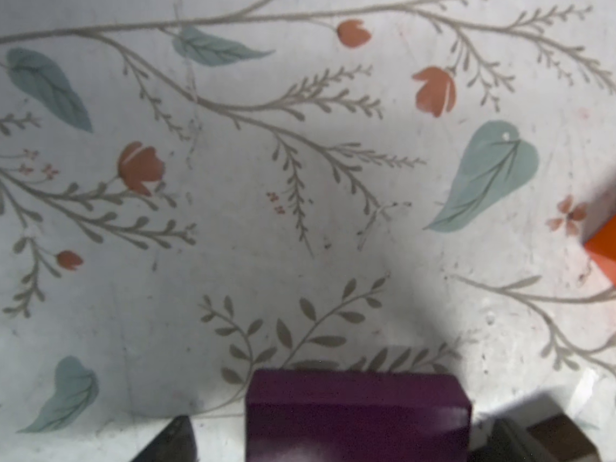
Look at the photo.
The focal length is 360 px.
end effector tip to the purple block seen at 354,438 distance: 0.3 cm
